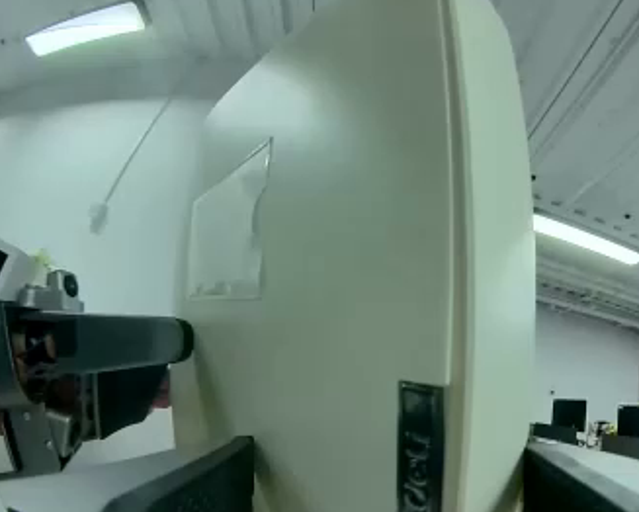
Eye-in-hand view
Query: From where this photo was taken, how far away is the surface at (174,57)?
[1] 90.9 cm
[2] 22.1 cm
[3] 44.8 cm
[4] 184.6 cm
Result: 4
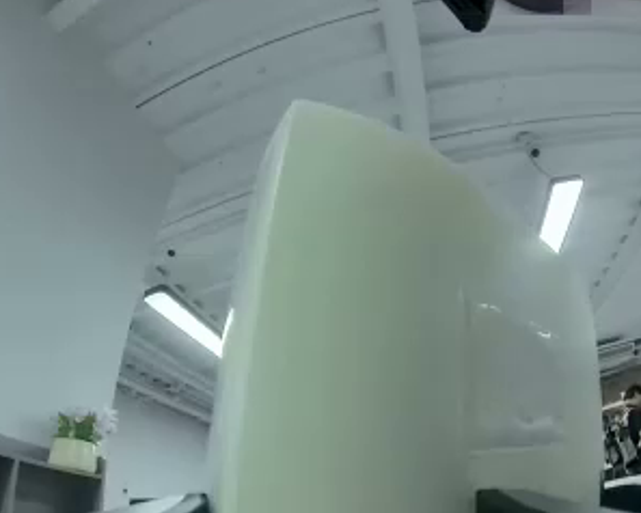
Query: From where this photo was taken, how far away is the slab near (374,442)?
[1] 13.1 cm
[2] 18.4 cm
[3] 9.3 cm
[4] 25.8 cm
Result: 3
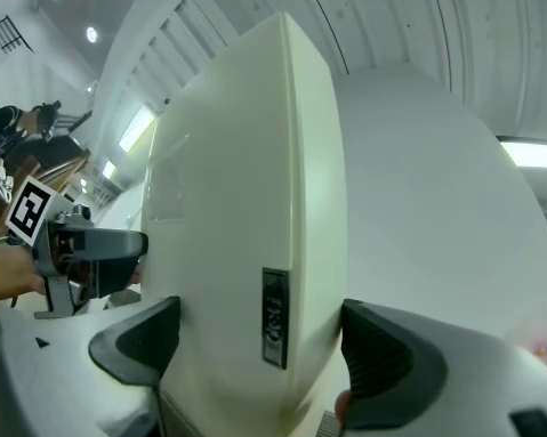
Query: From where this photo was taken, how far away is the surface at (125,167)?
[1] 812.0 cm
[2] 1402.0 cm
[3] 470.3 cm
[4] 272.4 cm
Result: 4
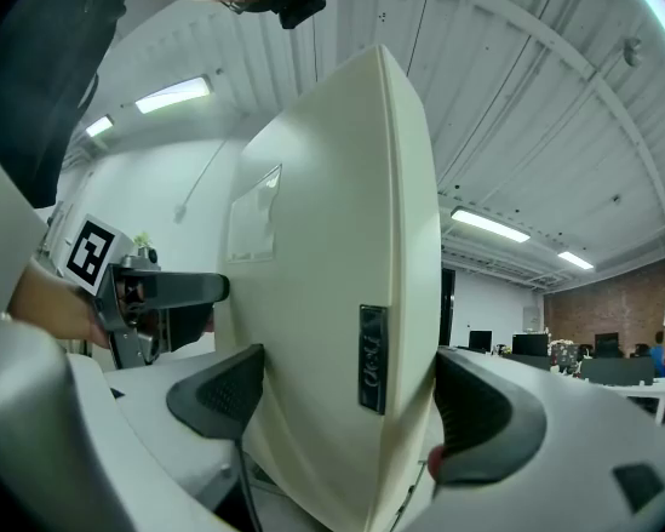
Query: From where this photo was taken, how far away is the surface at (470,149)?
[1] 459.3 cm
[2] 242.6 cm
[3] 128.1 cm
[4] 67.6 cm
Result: 3
